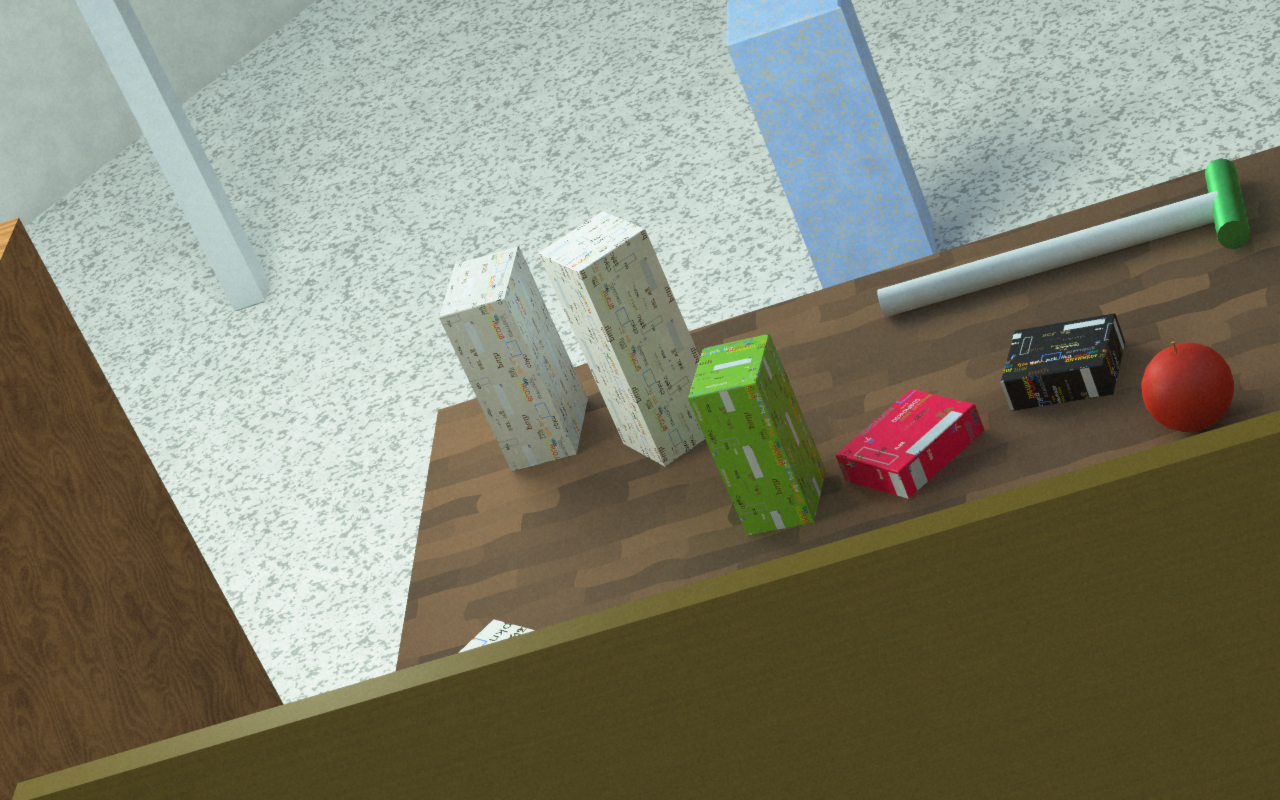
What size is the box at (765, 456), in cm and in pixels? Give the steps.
Real size ≈ 15.4 cm
Edge pixels: (720, 345), (794, 526)
Size in pixels = √((794 − 720)² + (526 − 345)²) = 196 px
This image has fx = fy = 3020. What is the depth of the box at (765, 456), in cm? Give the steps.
Distance from the camera = focal length × real size / size in pixels = 3020 × 15.4 / 196 = 237.3 cm
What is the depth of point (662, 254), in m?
4.95
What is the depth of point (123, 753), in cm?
172.6
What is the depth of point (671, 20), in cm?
575.0
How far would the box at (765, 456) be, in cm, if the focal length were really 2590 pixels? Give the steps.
Distance from the camera = focal length × real size / size in pixels = 2590 × 15.4 / 196 = 203.5 cm
